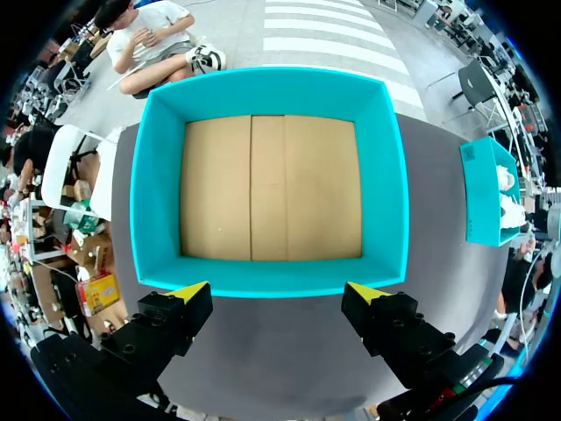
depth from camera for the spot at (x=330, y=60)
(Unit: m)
Roughly 1.069m.

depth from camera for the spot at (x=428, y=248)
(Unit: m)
Roughly 0.342m.

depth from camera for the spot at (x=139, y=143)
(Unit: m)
Roughly 0.198m.

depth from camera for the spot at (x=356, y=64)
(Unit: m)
Roughly 1.065m.

